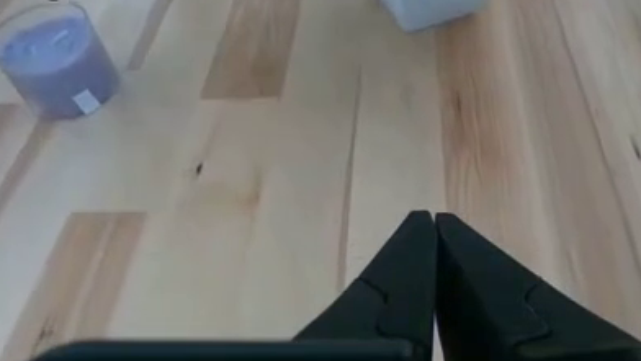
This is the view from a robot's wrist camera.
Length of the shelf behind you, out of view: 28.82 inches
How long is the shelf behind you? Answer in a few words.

28.82 inches long

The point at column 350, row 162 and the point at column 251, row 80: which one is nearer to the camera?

The point at column 350, row 162.

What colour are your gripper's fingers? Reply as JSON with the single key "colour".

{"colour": "black"}

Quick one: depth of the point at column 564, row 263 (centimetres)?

Around 21.5 cm.

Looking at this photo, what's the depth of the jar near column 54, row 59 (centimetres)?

Around 28.9 cm.

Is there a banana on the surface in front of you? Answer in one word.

No

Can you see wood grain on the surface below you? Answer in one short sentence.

Yes, the surface shows wood grain.

